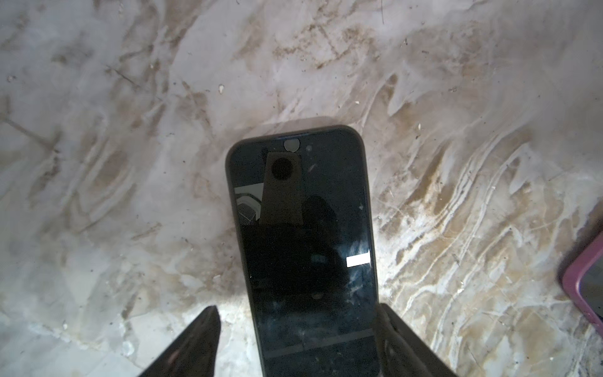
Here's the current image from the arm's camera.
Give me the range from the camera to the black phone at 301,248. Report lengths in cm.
12.0 cm
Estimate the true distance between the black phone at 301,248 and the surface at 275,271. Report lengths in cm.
1.9 cm
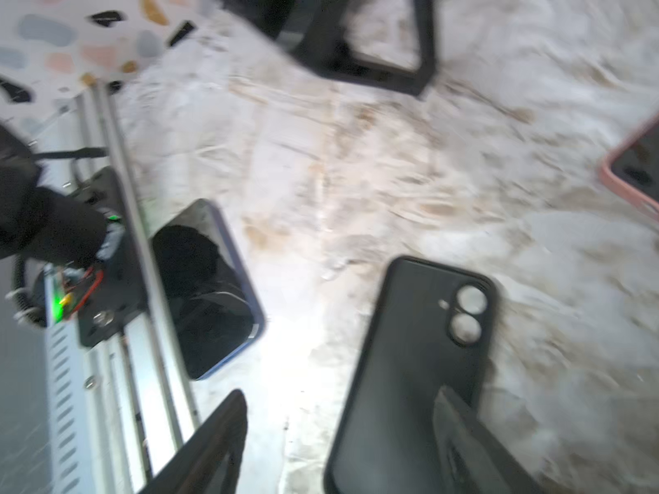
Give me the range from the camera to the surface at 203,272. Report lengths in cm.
25.0 cm
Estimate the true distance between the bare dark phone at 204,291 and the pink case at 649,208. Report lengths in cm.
32.1 cm
